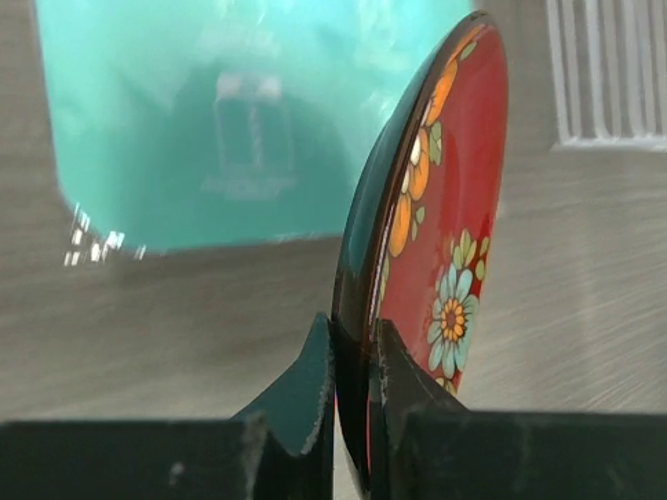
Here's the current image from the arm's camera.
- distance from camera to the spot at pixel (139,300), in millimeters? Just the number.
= 225
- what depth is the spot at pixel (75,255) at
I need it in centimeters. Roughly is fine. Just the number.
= 21
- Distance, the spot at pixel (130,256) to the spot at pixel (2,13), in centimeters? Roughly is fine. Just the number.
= 10
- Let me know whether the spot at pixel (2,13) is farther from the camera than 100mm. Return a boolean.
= true
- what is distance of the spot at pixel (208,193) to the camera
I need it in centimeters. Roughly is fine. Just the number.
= 24
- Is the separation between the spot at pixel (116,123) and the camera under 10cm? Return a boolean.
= false
